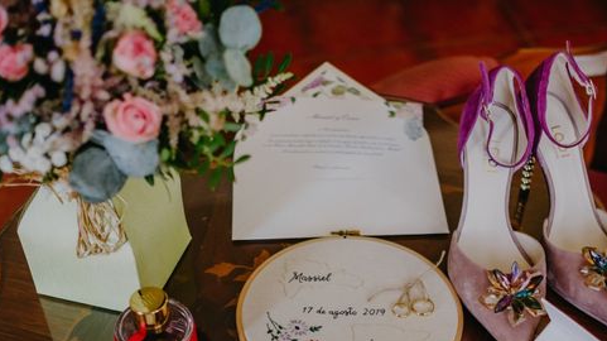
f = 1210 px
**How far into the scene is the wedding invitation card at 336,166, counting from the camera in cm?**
The wedding invitation card at 336,166 sits about 116.2 cm away.

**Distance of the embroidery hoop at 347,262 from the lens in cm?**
106.1 cm or so.

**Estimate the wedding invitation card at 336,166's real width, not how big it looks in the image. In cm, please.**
19.2 cm or so.

